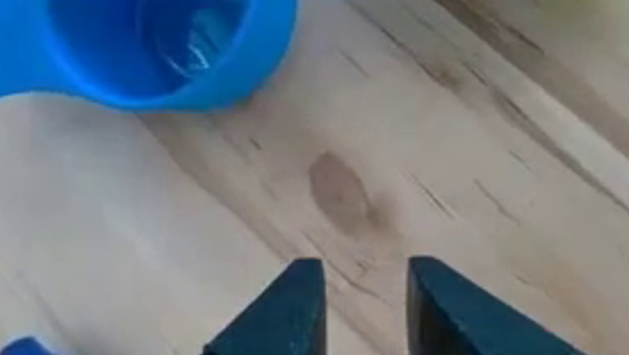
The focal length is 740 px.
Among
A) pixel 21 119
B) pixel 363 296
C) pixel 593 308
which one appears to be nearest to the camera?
pixel 593 308

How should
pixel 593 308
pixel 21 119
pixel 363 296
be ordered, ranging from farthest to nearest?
pixel 21 119, pixel 363 296, pixel 593 308

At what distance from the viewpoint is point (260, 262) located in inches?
9.85

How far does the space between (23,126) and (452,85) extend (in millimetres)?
167

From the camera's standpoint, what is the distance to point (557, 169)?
21.8 cm

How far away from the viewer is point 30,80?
0.748ft

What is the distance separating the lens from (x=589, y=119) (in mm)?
215

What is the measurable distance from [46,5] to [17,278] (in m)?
0.12

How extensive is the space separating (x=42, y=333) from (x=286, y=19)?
152mm

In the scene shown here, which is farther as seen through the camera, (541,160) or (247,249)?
(247,249)

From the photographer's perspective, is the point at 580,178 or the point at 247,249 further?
the point at 247,249

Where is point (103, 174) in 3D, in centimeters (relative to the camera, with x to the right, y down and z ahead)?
(-7.8, -0.1, 27.4)

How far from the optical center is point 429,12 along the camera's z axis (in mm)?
233

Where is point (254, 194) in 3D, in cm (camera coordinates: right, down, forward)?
(-2.1, 0.6, 25.2)

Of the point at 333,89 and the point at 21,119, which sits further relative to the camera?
the point at 21,119

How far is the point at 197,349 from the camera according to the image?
0.26m

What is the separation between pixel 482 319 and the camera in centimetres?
8.4

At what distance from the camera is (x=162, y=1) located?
26.1cm

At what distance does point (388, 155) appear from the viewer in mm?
236

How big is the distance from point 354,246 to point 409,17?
0.247 ft

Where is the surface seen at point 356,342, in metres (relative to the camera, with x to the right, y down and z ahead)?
(0.013, 0.053, 0.237)

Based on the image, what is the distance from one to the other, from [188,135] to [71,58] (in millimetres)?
53

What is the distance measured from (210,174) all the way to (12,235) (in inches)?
3.55
